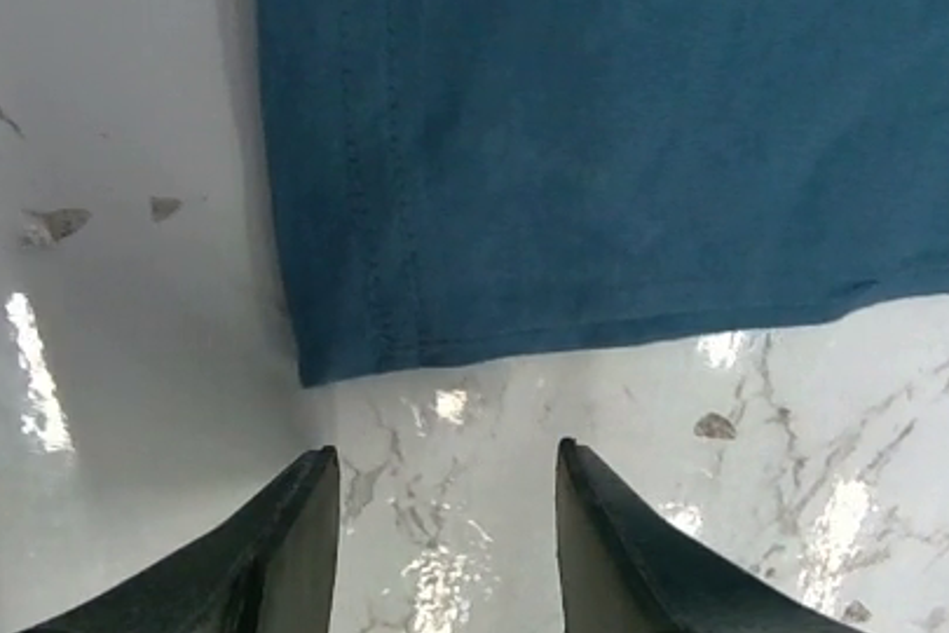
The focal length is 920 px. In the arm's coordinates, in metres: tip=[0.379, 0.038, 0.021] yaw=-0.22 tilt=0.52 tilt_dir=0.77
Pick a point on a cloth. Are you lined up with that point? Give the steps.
Cloth: pixel (631, 64)
Where the gripper would land: (423, 433)
Error right in the image ≈ 0.034 m
Error up in the image ≈ 0.061 m
Image right, in the arm's axes = (cos(yaw), sin(yaw)) = (cos(-0.22), sin(-0.22)) = (0.976, -0.218)
Image up, in the arm's axes = (-sin(yaw), cos(yaw)) = (0.218, 0.976)
Move = error right × image right + error up × image up = 0.034 × (0.976, -0.218) + 0.061 × (0.218, 0.976) = (0.046, 0.052) m
Target = tip + move = (0.379, 0.038) + (0.046, 0.052) = (0.425, 0.090) m
Distance to move = √(0.046² + 0.052²) = 0.069 m
Lined up (within 0.02 m)? 0.069 ≥ 0.02, so no
